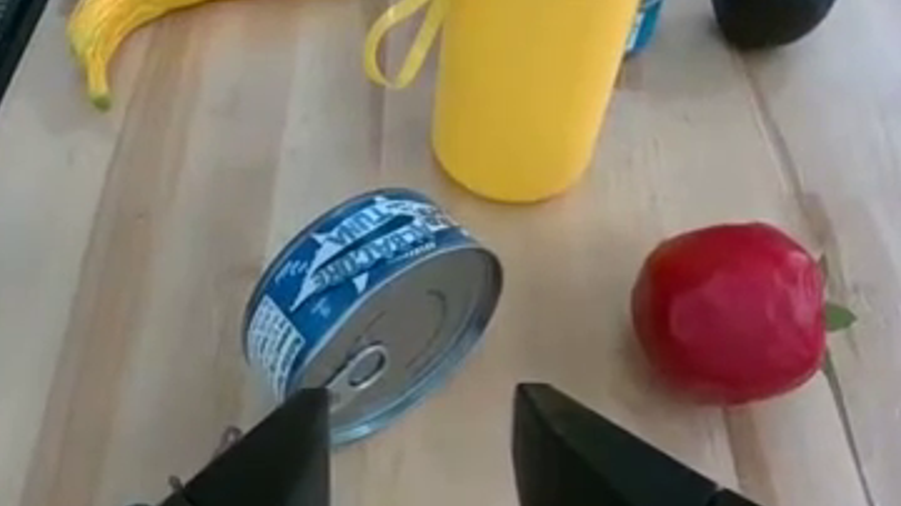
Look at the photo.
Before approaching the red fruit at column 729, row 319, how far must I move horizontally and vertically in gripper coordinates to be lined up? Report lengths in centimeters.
right: 10.7 cm, down: 4.4 cm
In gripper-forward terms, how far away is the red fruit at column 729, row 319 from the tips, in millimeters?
146 mm
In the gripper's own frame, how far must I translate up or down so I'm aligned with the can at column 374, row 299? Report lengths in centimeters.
down: 2.8 cm
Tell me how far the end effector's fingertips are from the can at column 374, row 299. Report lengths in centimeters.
12.5 cm
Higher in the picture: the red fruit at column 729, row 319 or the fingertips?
the red fruit at column 729, row 319
